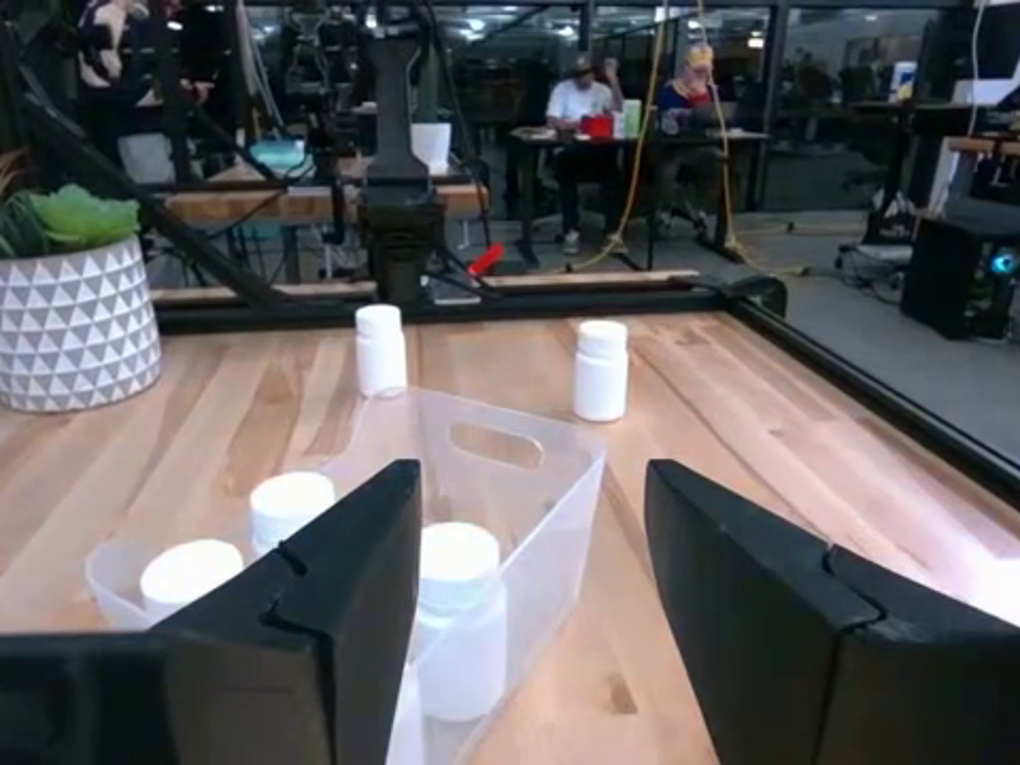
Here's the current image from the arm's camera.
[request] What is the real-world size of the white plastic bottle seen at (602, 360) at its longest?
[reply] about 0.077 meters
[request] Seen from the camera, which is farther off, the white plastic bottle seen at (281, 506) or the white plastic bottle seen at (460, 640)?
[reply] the white plastic bottle seen at (281, 506)
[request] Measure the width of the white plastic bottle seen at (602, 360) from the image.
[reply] about 0.040 meters
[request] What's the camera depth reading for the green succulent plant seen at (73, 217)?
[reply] about 0.535 meters
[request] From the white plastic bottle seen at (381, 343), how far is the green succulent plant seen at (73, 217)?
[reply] about 0.258 meters
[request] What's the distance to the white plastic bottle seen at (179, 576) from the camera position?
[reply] about 0.250 meters
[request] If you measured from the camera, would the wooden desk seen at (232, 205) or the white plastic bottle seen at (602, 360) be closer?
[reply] the white plastic bottle
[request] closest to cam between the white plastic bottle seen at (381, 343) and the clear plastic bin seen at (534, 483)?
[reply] the clear plastic bin
